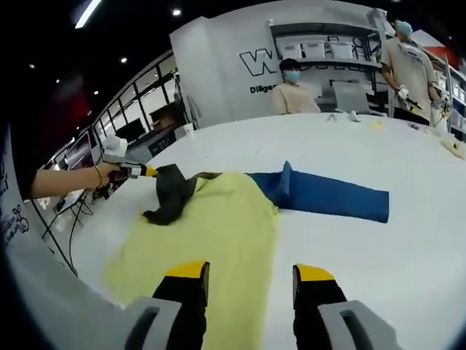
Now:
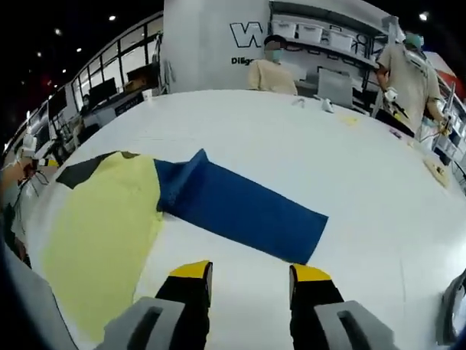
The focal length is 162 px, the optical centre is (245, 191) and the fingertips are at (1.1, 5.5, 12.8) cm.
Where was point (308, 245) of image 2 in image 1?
[383, 209]
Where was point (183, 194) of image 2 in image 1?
[291, 193]
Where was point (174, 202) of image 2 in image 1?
[288, 199]
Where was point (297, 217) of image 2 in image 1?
[368, 194]
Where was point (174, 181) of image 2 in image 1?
[280, 185]
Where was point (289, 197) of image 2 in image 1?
[357, 184]
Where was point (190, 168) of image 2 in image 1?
[287, 175]
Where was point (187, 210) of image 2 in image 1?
[296, 204]
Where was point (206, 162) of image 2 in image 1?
[292, 171]
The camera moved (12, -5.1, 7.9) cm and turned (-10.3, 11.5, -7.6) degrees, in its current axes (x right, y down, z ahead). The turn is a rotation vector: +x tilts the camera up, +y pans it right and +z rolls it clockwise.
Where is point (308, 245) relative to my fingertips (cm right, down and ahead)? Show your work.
Same point in image 1: (383, 209)
Lens distortion: too large to triangulate
Estimated depth: about 19.1 cm
Right of the camera: about 8.2 cm
Down from the camera: about 7.1 cm
Offset = (right, down, depth) - fingertips = (8.2, 7.1, 19.1) - (1.1, 5.5, 12.8) = (7.1, 1.6, 6.3) cm
Between the fingers? no
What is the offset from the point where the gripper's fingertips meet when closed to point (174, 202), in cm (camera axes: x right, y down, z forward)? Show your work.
Same point in image 1: (288, 199)
Lens distortion: too large to triangulate
Estimated depth: about 21.1 cm
Right of the camera: about -9.9 cm
Down from the camera: about 1.6 cm
Offset = (right, down, depth) - fingertips = (-9.9, 1.6, 21.1) - (1.1, 5.5, 12.8) = (-11.0, -3.9, 8.3) cm
Between the fingers? no
